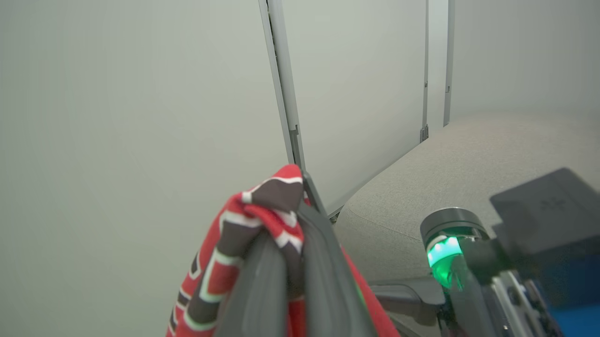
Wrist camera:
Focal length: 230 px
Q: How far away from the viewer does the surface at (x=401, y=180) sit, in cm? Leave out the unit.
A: 60.9
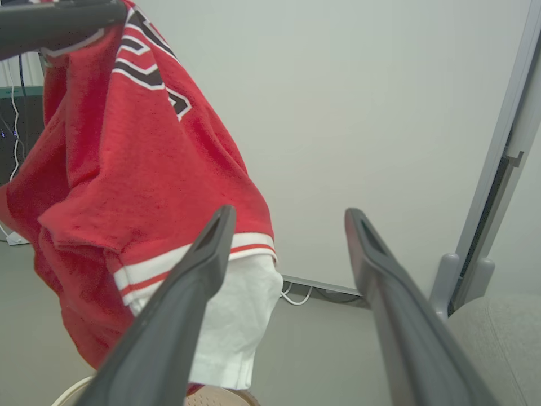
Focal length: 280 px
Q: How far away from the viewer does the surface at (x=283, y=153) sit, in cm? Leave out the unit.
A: 67.3
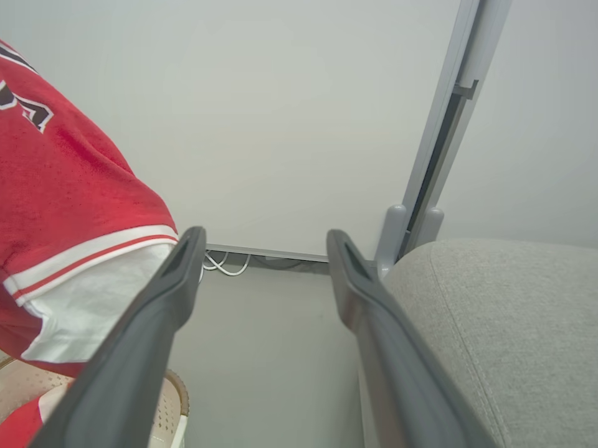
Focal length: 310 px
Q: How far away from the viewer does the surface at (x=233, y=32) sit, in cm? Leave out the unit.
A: 52.0
